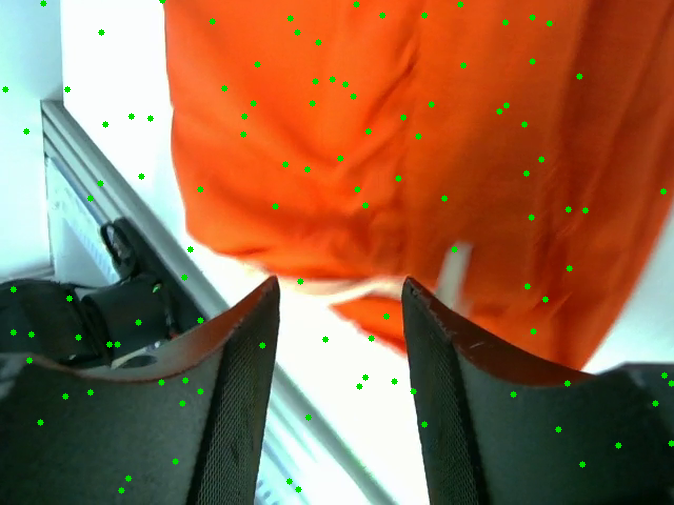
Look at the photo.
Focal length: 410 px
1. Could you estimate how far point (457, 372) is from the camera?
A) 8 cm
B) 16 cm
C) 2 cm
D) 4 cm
A)
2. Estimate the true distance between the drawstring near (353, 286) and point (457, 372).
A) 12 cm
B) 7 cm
A)
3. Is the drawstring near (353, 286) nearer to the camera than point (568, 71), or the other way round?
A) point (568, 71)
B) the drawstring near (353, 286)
A)
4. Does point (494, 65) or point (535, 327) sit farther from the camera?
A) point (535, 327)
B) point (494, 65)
A)
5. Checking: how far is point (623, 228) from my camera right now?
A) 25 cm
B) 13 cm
B)
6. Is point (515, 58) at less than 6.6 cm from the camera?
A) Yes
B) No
B)
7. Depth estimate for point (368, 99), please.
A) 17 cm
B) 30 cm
A)
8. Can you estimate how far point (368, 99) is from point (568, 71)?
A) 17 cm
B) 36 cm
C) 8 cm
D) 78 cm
C)
